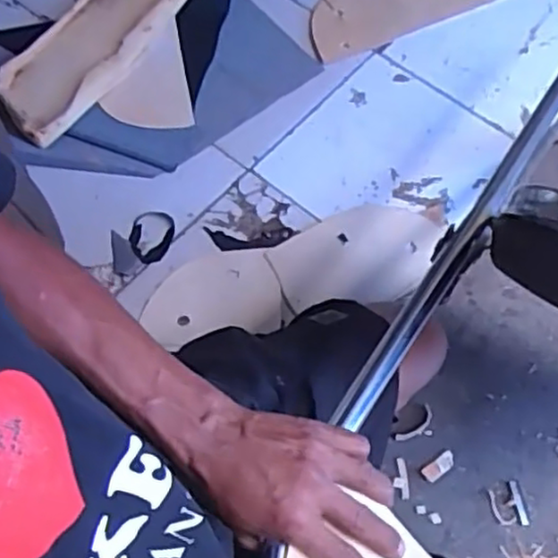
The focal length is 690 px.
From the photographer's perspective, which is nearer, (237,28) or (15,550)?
(15,550)

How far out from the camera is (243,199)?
995mm

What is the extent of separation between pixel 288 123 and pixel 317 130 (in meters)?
0.047

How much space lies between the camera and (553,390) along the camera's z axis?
0.871 meters

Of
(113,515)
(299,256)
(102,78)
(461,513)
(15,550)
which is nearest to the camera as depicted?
(15,550)

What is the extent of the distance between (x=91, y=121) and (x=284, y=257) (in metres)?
0.371

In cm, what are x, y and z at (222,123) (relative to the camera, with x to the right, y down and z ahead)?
(-8.7, -23.7, 106.6)

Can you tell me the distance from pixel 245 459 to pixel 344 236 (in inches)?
21.55

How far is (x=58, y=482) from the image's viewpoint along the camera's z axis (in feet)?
1.010

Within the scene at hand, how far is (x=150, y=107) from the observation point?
1053mm

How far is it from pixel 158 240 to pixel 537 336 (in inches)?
20.80

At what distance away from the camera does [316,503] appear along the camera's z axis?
43.8 centimetres

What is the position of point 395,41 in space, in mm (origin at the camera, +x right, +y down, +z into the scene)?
(182, -370, 1092)

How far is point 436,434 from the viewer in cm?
85.3

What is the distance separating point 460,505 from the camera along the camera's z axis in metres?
0.814

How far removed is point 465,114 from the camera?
3.420ft

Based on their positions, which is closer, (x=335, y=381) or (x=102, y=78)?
(x=335, y=381)

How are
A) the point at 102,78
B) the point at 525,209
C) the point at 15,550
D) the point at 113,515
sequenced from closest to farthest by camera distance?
the point at 15,550 → the point at 113,515 → the point at 525,209 → the point at 102,78

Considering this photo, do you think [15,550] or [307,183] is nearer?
[15,550]

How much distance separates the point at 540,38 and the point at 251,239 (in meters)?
0.567

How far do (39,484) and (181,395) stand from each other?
0.182m

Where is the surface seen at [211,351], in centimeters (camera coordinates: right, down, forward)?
(-6.4, 6.9, 65.4)

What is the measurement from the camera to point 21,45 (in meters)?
1.098
